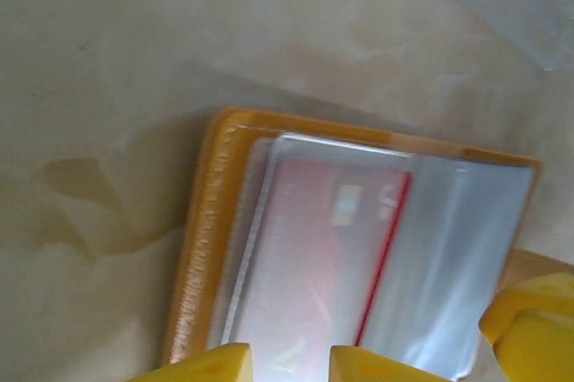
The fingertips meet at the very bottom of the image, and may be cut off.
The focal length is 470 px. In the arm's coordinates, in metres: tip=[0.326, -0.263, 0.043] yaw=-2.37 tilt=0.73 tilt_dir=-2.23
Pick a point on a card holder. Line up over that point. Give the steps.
Card holder: at (199, 265)
Going straight down, the gripper lands at: (240, 329)
Offset right in the picture ≈ -0.007 m
Offset up in the picture ≈ 0.018 m
Picture right, in the arm's axes = (cos(yaw), sin(yaw)) = (cos(-2.37), sin(-2.37)) = (-0.717, -0.697)
Picture up, in the arm's axes = (-sin(yaw), cos(yaw)) = (0.697, -0.717)
Move = offset right × picture right + offset up × picture up = -0.007 × (-0.717, -0.697) + 0.018 × (0.697, -0.717) = (0.018, -0.008) m
New position = tip + move = (0.326, -0.263) + (0.018, -0.008) = (0.344, -0.271) m
Distance to move = √(0.018² + (-0.008)²) = 0.01970 m
Lined up to begin with (within 0.02 m)? 0.01970 < 0.02, so yes
